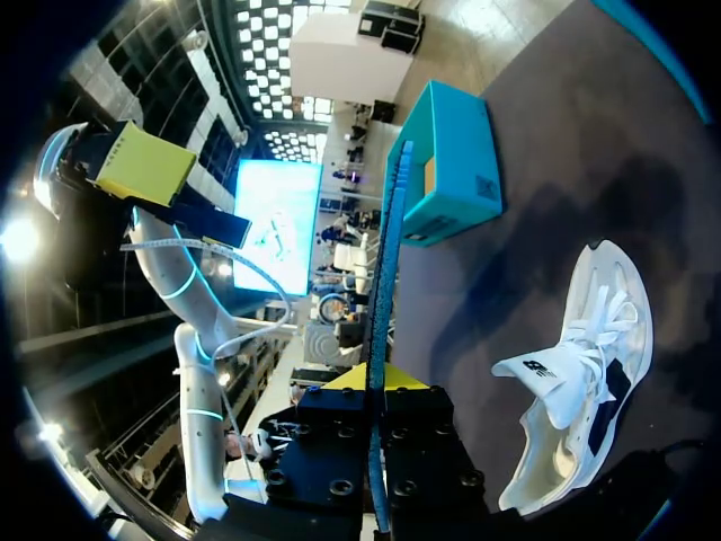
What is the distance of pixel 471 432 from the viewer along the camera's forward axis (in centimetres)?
36.6

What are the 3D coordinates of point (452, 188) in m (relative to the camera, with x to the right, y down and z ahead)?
(0.121, -0.141, 0.346)

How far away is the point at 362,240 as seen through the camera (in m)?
4.10

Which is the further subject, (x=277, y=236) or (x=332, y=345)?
(x=332, y=345)

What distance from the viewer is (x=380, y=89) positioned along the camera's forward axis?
4.17m

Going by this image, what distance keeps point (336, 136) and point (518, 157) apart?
6518mm

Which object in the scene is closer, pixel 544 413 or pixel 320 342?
pixel 544 413

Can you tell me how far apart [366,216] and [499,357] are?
464.8cm

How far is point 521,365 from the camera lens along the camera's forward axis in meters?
0.12

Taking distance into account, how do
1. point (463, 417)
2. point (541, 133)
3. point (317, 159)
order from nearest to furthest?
1. point (541, 133)
2. point (463, 417)
3. point (317, 159)

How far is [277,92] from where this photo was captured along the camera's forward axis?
4355 mm

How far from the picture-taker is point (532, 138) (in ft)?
0.92

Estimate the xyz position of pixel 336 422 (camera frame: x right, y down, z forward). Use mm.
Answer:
(-14, 50, 71)

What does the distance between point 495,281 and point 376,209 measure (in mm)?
4593

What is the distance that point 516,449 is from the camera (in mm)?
246

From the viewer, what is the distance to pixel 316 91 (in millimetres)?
4272

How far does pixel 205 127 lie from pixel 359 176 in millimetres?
4378
